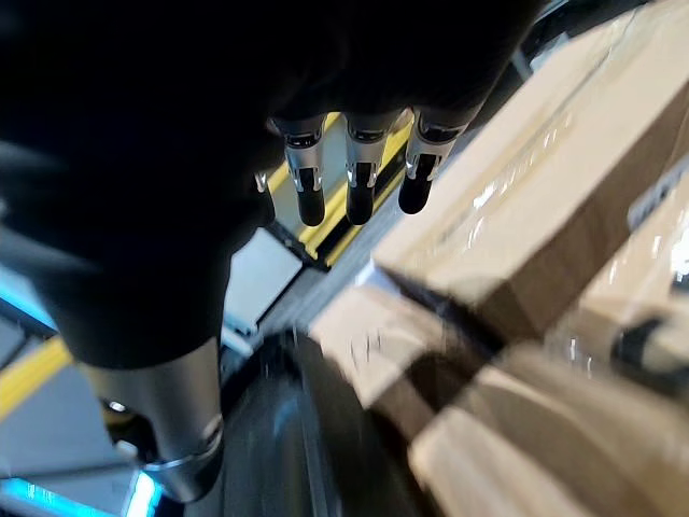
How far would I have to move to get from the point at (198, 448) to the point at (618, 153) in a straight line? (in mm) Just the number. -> 223
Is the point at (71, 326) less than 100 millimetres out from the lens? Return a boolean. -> True
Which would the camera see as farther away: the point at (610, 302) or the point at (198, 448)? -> point at (610, 302)
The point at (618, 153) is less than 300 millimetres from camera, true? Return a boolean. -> True
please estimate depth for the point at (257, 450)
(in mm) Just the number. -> 162
